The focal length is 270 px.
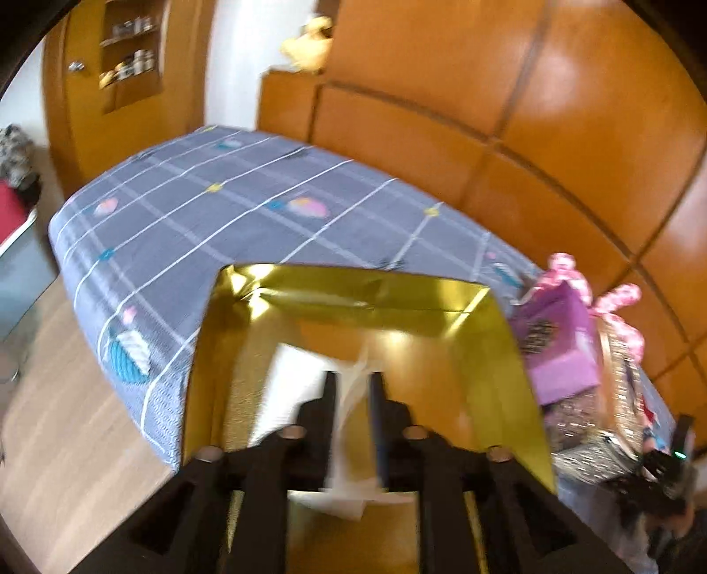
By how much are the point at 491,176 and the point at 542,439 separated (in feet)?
1.492

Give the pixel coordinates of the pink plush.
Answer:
[619,300]

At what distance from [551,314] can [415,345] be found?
0.523ft

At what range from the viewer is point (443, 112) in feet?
1.277

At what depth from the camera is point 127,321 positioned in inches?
8.28

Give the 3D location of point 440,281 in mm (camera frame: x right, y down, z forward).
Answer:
(91, -27, 267)

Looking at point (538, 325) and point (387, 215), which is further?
point (387, 215)

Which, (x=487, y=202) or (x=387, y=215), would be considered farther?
(x=487, y=202)

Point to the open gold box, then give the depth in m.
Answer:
(499, 353), 0.250 m

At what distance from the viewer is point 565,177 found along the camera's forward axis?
0.335 m

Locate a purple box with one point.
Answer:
(557, 345)

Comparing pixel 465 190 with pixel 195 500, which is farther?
pixel 465 190

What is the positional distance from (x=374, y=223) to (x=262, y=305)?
0.217m

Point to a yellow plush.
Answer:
[309, 44]

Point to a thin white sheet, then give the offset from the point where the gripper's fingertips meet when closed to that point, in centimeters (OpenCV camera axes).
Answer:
(289, 386), offset (-5.0, 2.8, 7.8)

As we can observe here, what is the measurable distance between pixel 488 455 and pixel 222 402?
198 mm

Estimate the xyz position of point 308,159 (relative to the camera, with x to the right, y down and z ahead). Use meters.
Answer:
(-0.089, -0.305, 0.491)

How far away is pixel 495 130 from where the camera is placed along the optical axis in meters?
0.362

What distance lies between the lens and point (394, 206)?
432 mm

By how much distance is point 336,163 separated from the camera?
0.500m

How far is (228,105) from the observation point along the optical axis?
117.3cm

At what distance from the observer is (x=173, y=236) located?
29.4cm
